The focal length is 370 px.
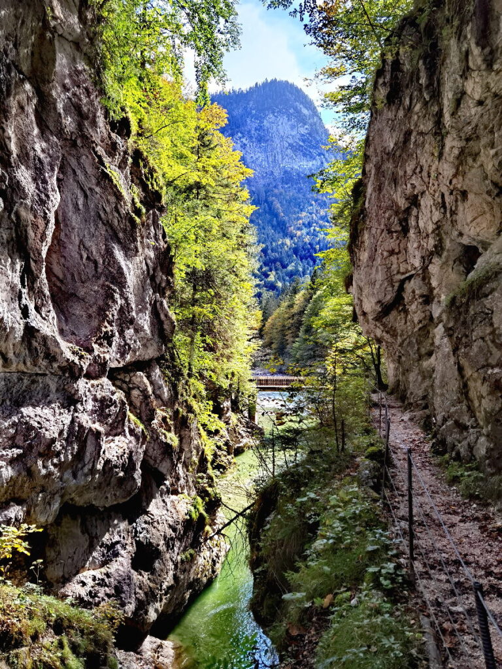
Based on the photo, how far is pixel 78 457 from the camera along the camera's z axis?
6.89 meters

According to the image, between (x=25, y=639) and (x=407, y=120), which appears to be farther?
(x=407, y=120)

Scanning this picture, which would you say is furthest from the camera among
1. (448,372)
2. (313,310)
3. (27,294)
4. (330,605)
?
(313,310)

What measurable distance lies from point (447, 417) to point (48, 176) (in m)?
9.32

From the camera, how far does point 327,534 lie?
564 centimetres

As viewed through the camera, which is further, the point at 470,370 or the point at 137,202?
the point at 137,202

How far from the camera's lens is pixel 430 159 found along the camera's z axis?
9695 mm

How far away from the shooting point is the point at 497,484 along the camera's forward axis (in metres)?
5.84

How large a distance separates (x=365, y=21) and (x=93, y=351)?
11484mm

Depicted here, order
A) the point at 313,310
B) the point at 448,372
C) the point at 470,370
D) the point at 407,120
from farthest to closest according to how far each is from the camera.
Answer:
the point at 313,310
the point at 407,120
the point at 448,372
the point at 470,370

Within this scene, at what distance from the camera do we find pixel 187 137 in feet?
40.6

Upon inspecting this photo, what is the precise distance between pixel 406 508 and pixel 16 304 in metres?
6.98

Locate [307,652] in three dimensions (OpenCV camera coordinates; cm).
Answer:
(67, 376, 439)

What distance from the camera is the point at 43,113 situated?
6555 mm

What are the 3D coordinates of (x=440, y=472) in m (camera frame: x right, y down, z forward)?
(3.81, 2.78, 7.49)

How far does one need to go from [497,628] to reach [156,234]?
32.1 feet

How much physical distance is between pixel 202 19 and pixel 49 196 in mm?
5197

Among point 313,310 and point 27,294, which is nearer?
point 27,294

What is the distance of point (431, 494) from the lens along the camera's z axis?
263 inches

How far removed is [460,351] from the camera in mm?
7500

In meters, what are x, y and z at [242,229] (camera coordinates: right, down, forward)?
(-0.51, -6.08, 21.58)

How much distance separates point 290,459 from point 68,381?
6869 millimetres

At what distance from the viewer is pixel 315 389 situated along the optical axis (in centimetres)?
966
